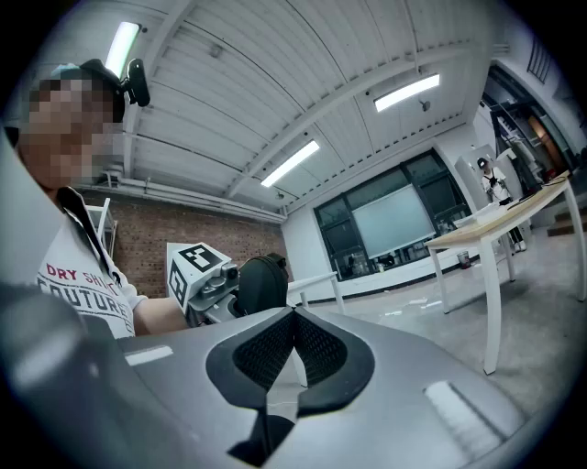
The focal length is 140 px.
Is the surface at (x=401, y=250) nearer to the point the photo was taken from than the surface at (x=251, y=287)? Answer yes or no.
no
Let me know the depth of the surface at (x=188, y=312).
15 centimetres
Is the surface at (x=379, y=177) more than 500 centimetres from where the picture was taken? Answer yes or no.
no
Does the camera see the surface at (x=298, y=225) at a greater distance than the surface at (x=406, y=215)? Answer yes or no.
yes
Find the depth of the surface at (x=310, y=252).
370 centimetres
distance from the surface at (x=401, y=250) to the surface at (x=310, y=252)?
219 centimetres
Give me the direct distance from the surface at (x=188, y=312) to the surface at (x=406, y=215).
349 centimetres
